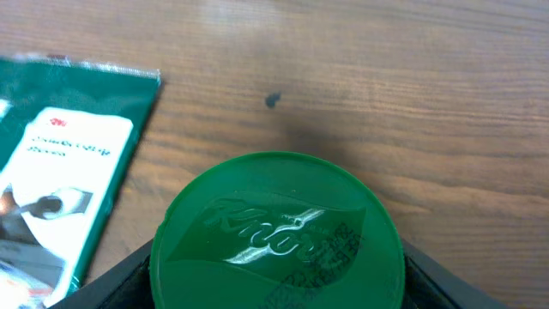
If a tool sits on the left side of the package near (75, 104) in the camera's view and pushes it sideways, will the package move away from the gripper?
No.

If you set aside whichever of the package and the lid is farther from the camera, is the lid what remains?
Yes.

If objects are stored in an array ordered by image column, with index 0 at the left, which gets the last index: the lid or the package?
The lid.

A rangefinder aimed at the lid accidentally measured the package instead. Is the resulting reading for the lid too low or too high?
Too high.

